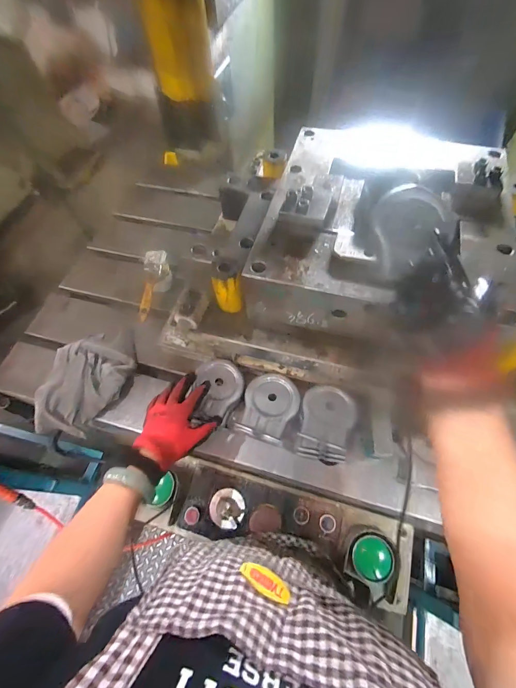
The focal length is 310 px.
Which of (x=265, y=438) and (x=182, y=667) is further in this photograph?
(x=265, y=438)

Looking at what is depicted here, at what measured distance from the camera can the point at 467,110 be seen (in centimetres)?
122.0

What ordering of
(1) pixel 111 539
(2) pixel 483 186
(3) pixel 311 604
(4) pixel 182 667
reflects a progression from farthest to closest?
(2) pixel 483 186 > (1) pixel 111 539 > (3) pixel 311 604 > (4) pixel 182 667

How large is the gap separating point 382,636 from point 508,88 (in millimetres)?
1599

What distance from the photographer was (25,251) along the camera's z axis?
1782 mm

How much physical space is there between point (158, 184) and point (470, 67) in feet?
4.16

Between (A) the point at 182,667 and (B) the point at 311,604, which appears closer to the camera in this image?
(A) the point at 182,667

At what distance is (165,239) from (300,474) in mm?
771

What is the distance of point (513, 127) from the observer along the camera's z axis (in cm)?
108.4

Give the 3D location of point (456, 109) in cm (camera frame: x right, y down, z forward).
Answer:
(79.5, -93.7, 125.6)

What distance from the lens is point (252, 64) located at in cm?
109.1

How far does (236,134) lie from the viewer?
127.1 cm

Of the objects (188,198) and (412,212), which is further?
(188,198)

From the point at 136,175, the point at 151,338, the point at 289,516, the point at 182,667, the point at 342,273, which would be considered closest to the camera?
the point at 182,667

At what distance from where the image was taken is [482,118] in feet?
3.87

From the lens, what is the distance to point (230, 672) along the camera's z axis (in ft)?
0.66

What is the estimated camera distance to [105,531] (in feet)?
1.22

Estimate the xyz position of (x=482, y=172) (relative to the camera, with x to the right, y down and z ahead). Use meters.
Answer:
(0.360, -0.275, 0.503)

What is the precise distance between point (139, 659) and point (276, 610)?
106 millimetres

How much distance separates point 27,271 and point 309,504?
77.60 inches

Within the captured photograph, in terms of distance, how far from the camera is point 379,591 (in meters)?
0.53

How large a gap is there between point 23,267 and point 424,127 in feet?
6.96

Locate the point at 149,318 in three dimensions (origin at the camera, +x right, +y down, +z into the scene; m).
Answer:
(-0.240, -0.056, 0.698)
